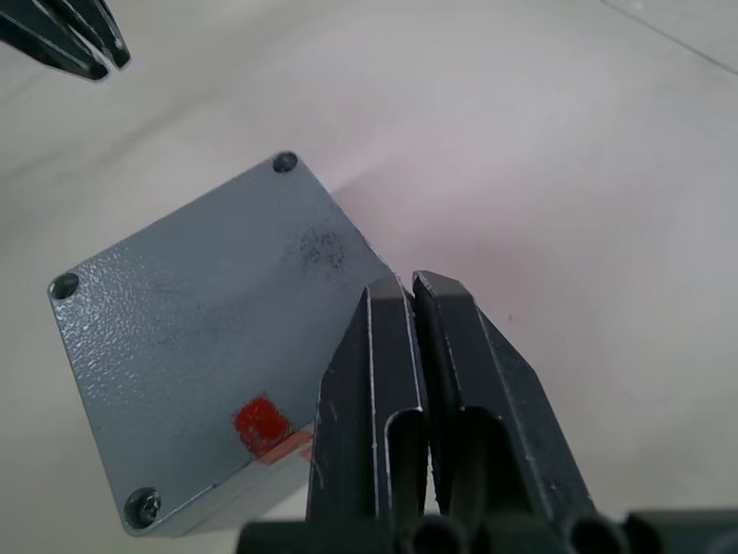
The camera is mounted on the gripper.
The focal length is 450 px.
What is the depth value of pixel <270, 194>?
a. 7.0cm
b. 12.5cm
b.
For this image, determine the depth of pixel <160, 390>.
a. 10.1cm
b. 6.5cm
a.
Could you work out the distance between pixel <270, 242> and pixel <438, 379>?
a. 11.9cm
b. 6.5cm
b.
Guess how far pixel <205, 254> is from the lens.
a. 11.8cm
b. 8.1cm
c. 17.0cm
a.
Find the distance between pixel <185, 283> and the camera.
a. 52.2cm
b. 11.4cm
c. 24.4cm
b.
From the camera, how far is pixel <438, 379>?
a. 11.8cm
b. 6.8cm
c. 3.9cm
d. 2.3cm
b.
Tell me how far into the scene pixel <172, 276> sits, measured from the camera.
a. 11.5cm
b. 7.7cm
a.
